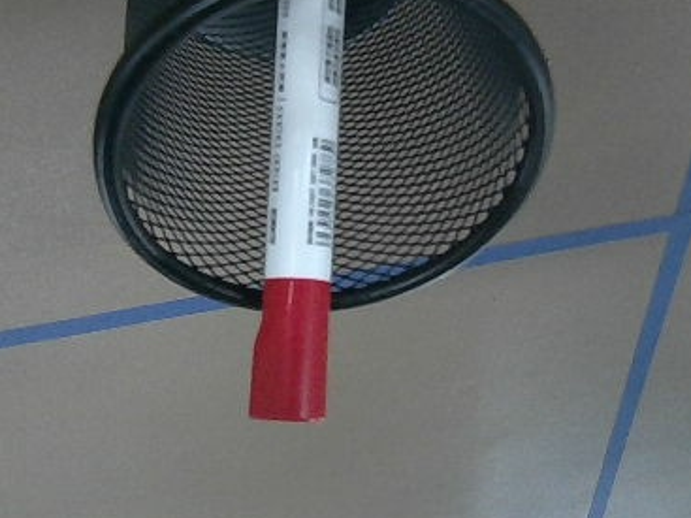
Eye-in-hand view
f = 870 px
Input: Would you say pixel (545,415) sits under 110 centimetres away from the camera?
Output: yes
Input: Can you estimate how far pixel (507,266) is from pixel (545,415)? A rough figure will do.
Output: 13 centimetres or so.
Input: Pixel (266,162) or pixel (671,498): which one is nearer the camera?
Output: Pixel (266,162) is closer to the camera.
Input: Determine whether pixel (298,138) is located at a distance greater than 40 centimetres from the camera.
Output: no
Input: Which of pixel (501,76) and pixel (507,266) is at the front, depth-wise?
Output: Pixel (501,76) is closer to the camera.
